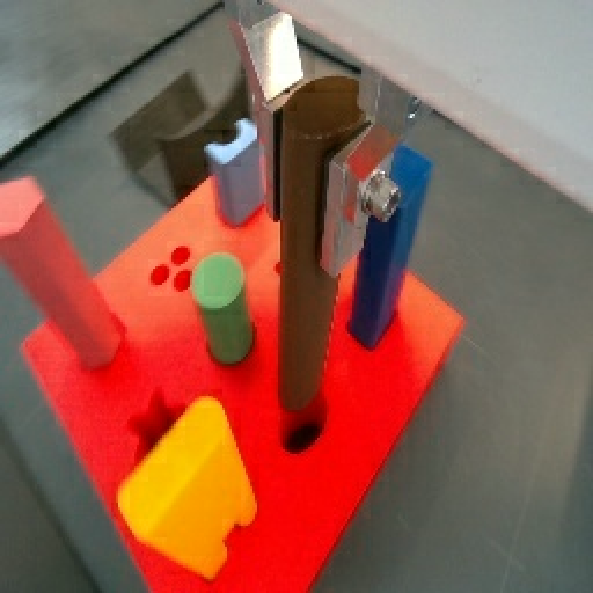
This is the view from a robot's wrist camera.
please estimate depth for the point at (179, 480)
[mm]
I'd say 119 millimeters.
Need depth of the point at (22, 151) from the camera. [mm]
Somewhere near 442 millimeters.
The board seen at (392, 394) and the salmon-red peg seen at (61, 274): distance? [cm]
20.6 centimeters
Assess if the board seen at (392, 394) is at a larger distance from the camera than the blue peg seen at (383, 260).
yes
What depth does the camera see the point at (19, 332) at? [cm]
Its depth is about 32.5 centimeters.
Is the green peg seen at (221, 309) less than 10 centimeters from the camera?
no
